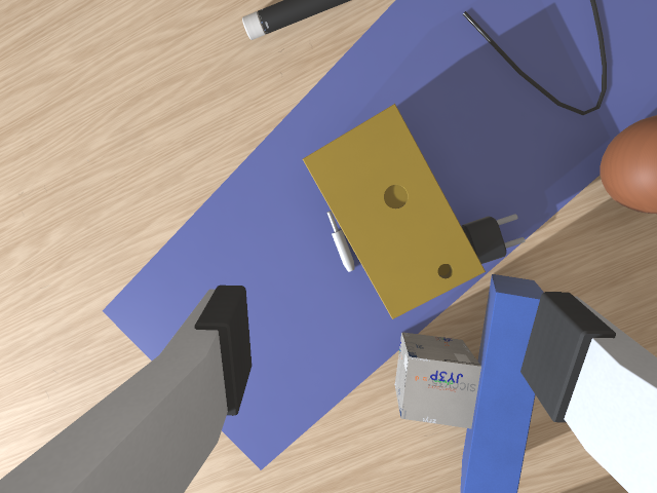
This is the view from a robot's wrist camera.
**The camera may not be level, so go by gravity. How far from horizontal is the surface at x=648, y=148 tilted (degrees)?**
50 deg.

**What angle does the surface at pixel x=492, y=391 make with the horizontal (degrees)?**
16 deg.

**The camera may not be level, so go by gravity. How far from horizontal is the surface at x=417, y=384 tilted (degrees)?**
0 deg.

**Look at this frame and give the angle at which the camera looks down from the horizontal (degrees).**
81 deg.

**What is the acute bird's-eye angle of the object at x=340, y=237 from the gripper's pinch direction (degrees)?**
68 deg.

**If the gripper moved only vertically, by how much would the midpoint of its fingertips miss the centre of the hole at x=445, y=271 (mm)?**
49 millimetres.

